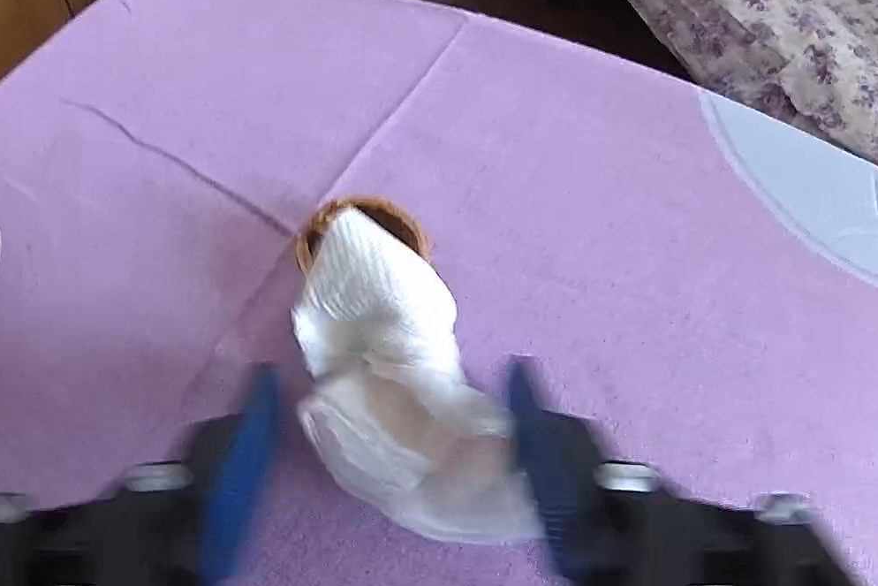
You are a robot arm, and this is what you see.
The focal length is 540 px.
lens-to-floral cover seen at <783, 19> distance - 52.5 cm
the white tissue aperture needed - 3.6 cm
